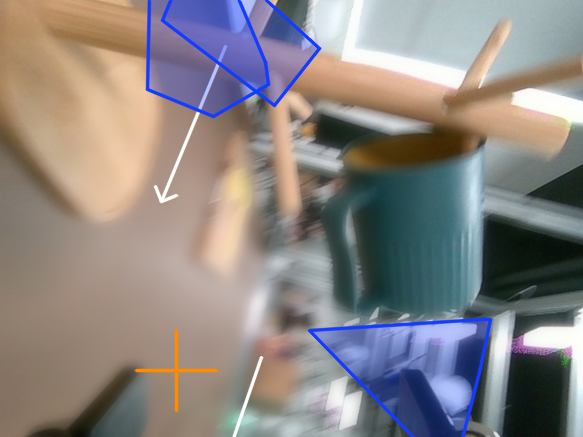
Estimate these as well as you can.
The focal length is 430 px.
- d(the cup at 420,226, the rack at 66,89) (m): 0.221
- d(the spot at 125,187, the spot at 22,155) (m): 0.126
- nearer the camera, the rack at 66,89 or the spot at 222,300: rack at 66,89
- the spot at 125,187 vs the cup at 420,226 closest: cup at 420,226
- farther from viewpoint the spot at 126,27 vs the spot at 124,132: spot at 124,132
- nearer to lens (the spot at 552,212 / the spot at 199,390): spot at 552,212
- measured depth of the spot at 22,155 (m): 0.248
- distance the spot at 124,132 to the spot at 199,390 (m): 0.933
